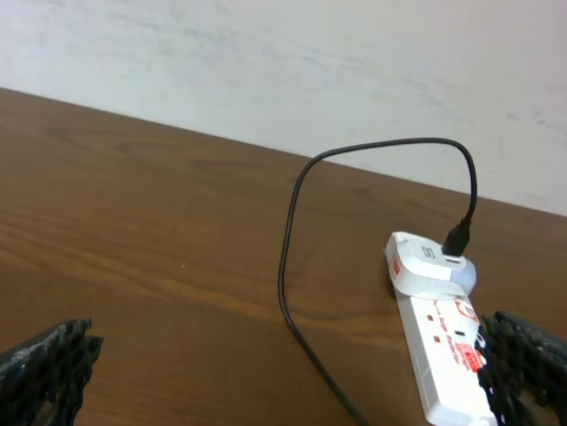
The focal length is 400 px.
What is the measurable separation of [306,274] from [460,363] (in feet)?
0.493

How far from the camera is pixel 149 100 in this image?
1.967 ft

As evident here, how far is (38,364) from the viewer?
0.079 meters

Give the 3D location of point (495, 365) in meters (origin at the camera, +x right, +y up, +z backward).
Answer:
(0.046, -0.033, -0.085)

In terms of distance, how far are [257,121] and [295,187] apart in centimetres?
15.3

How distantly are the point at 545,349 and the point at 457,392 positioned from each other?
23.4 cm

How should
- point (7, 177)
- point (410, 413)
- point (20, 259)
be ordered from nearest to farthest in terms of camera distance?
point (410, 413), point (20, 259), point (7, 177)

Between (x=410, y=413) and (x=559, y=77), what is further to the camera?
(x=559, y=77)

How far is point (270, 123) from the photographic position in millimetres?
601

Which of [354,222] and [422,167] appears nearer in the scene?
[354,222]

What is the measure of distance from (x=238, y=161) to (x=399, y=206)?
23.1 cm

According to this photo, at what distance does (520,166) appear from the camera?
60.1 cm

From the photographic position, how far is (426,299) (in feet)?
1.131

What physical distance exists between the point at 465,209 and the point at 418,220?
0.101m

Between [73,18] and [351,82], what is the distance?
1.327ft

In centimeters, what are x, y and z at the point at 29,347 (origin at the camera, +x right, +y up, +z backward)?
(-5.3, -2.8, -8.2)

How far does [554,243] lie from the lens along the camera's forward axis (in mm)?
542

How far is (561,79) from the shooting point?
0.535 meters

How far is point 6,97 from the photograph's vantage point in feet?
1.948

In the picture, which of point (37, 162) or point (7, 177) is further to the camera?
point (37, 162)

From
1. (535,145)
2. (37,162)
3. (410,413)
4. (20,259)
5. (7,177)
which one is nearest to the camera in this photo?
(410,413)

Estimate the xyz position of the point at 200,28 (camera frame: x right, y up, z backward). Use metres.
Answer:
(-0.115, 0.255, -0.543)

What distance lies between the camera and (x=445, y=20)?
512 millimetres
